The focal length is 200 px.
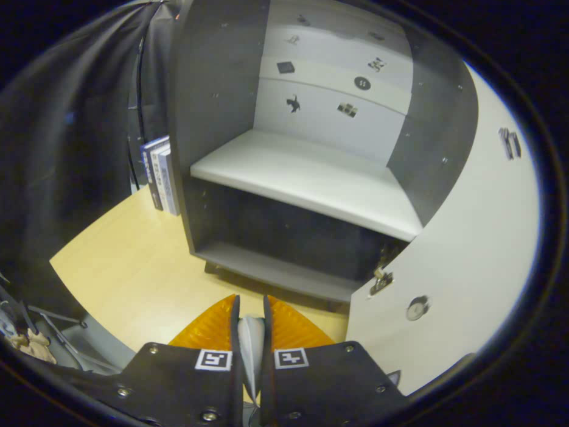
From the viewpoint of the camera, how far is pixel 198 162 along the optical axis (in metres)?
0.258

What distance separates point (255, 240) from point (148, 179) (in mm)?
406

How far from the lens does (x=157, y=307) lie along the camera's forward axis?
1.068 feet

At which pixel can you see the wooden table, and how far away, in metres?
(132, 269), 0.380 metres

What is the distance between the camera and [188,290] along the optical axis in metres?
0.384

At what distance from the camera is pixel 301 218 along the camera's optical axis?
481mm

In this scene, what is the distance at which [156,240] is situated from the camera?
1.561 ft

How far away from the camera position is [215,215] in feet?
1.235

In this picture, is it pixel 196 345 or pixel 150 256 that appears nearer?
pixel 196 345

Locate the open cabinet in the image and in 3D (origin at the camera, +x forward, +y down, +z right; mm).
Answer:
(310, 178), at (275, -56, 37)

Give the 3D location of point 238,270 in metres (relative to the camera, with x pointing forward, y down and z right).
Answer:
(0.332, 0.115, -0.079)

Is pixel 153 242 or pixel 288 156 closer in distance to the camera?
pixel 288 156

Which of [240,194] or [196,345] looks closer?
[196,345]

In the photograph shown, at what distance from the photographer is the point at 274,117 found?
1.402 feet

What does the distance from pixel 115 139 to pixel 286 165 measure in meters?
0.849

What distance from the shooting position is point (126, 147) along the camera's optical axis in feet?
2.177

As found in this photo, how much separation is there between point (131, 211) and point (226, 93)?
1.833 ft

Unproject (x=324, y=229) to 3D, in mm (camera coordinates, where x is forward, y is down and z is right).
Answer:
(463, 43, 94)

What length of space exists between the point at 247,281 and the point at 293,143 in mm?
368
